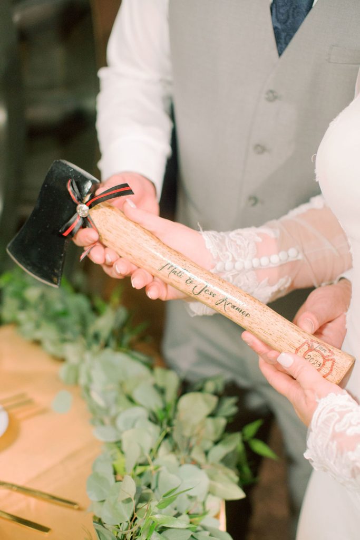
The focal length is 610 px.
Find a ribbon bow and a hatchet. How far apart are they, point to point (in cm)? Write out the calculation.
Ribbon bow: at (87, 205), depth ≈ 62.4 cm
Hatchet: at (153, 257), depth ≈ 62.7 cm
Difference in the image plane ≈ 8.5 cm
Depth difference = 62.7 − 62.4 = 0.3 cm
Distance = √(difference in the image plane² + depth difference²) = √(8.5² + 0.3²) = 8.5 cm
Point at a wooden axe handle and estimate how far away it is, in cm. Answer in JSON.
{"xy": [215, 291], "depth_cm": 61.9}
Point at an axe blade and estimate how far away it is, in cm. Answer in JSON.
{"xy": [48, 223], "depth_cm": 64.8}
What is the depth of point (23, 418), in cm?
73.8
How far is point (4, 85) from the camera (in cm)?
83.0
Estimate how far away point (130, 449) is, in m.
0.654
